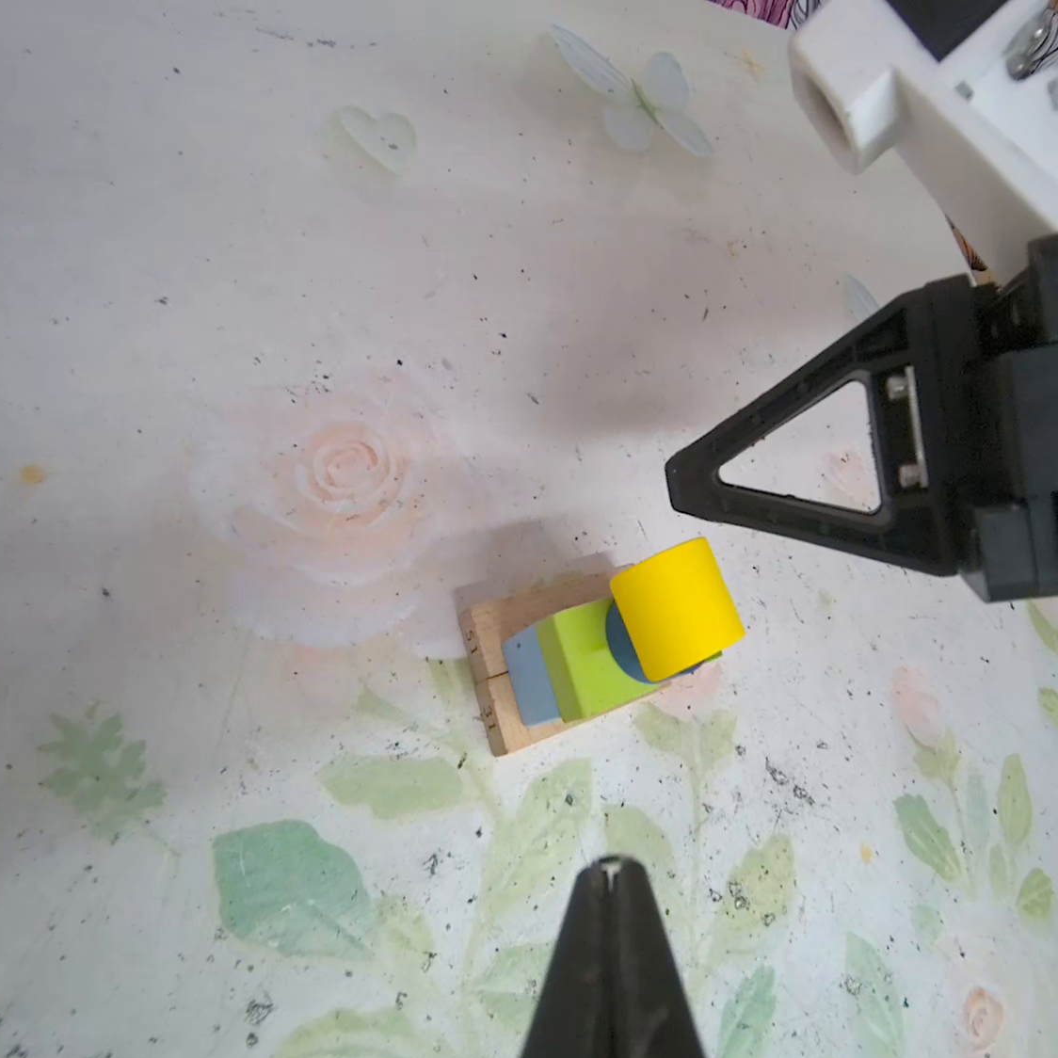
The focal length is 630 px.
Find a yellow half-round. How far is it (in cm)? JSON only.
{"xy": [677, 605], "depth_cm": 17.3}
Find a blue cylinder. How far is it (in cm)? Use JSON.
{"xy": [618, 641], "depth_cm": 19.1}
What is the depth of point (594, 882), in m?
0.09
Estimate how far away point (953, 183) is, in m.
0.16
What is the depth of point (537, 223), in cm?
32.0
